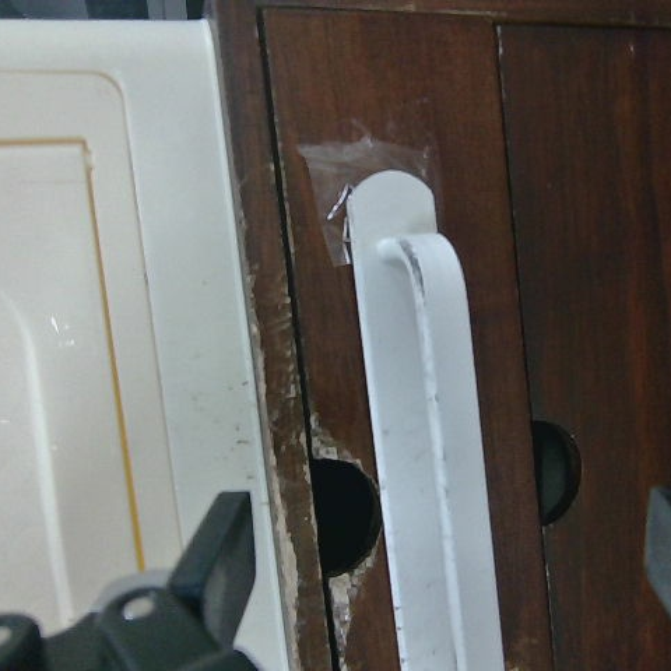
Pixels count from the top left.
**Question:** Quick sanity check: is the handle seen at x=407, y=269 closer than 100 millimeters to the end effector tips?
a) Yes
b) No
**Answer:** a

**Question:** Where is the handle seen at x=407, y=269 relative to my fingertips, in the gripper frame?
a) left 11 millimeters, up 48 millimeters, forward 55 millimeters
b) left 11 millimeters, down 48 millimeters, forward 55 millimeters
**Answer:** a

